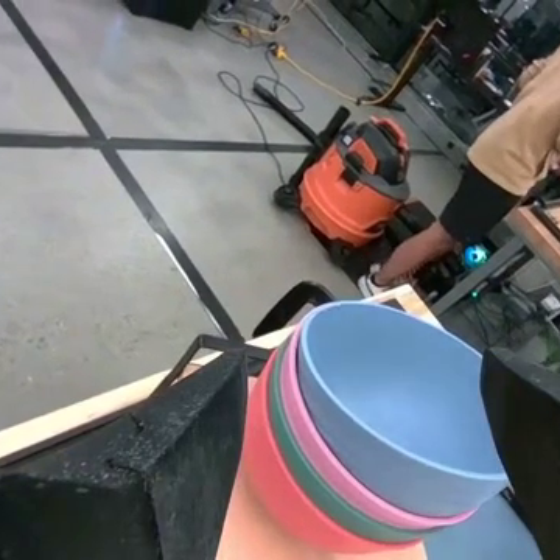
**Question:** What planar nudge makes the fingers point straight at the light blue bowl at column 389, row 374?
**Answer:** right: 3.5 centimeters / down: 11.5 centimeters

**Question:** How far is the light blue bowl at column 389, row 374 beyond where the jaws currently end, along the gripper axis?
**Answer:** 19.8 centimeters

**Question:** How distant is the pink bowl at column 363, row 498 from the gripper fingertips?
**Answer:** 15.6 centimeters

